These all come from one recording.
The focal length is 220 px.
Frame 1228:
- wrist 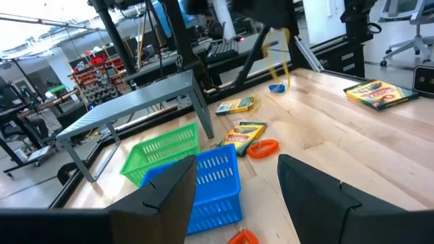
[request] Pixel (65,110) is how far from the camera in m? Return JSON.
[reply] {"answer_m": 4.02}
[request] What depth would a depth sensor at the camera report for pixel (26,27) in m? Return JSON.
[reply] {"answer_m": 3.65}
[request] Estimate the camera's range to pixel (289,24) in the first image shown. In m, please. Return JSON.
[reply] {"answer_m": 0.26}
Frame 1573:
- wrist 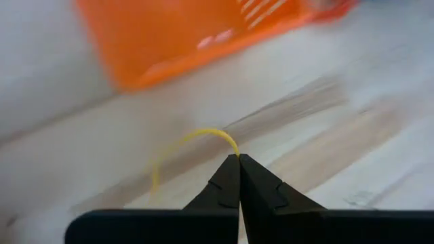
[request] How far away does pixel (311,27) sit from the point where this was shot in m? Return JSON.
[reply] {"answer_m": 0.19}
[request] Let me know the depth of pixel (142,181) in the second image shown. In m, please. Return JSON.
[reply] {"answer_m": 0.16}
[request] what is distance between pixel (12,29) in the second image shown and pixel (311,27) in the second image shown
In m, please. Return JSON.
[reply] {"answer_m": 0.21}
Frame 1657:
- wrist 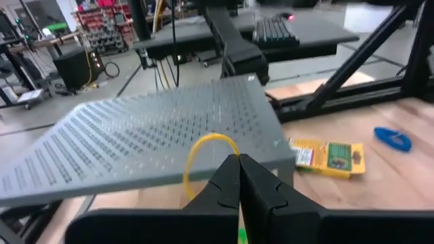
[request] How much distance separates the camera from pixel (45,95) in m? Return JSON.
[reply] {"answer_m": 3.59}
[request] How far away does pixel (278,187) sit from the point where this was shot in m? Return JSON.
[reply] {"answer_m": 0.07}
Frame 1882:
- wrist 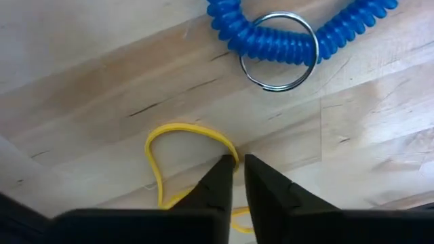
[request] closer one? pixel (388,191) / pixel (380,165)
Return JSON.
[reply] {"answer": "pixel (380,165)"}
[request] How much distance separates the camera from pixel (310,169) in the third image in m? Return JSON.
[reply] {"answer_m": 0.34}
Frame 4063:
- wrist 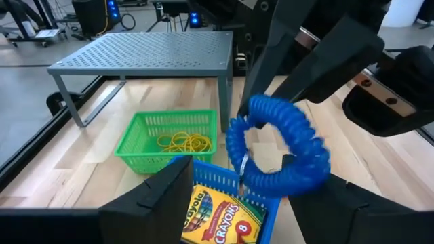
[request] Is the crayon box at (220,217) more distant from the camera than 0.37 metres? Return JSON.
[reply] {"answer": false}
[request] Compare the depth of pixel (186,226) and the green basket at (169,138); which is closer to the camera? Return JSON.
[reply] {"answer": "pixel (186,226)"}
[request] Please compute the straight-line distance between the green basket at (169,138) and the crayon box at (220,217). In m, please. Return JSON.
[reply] {"answer_m": 0.20}
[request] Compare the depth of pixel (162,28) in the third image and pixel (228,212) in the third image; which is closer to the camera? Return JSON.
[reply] {"answer": "pixel (228,212) in the third image"}
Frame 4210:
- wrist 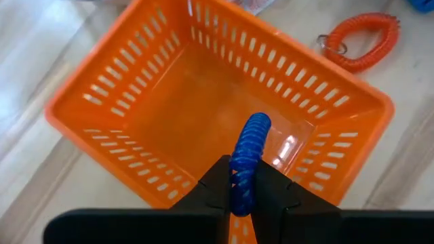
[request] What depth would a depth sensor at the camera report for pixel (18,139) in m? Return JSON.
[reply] {"answer_m": 0.17}
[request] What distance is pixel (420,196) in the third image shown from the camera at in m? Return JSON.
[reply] {"answer_m": 0.28}
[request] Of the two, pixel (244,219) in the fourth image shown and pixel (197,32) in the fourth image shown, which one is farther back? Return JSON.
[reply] {"answer": "pixel (244,219) in the fourth image shown"}
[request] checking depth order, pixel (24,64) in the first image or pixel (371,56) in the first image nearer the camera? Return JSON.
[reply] {"answer": "pixel (371,56) in the first image"}
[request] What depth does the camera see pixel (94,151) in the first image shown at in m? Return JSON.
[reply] {"answer_m": 0.68}
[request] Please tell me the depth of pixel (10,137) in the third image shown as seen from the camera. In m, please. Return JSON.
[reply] {"answer_m": 2.67}
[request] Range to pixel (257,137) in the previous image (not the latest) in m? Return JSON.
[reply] {"answer_m": 0.42}
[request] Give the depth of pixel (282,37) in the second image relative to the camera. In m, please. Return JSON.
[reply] {"answer_m": 0.18}
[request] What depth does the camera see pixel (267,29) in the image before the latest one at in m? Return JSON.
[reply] {"answer_m": 0.14}
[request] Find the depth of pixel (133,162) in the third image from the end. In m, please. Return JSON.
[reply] {"answer_m": 0.11}
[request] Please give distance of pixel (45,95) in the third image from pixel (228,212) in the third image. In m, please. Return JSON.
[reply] {"answer_m": 4.60}
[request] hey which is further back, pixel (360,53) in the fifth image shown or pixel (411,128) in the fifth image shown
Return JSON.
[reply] {"answer": "pixel (411,128) in the fifth image shown"}
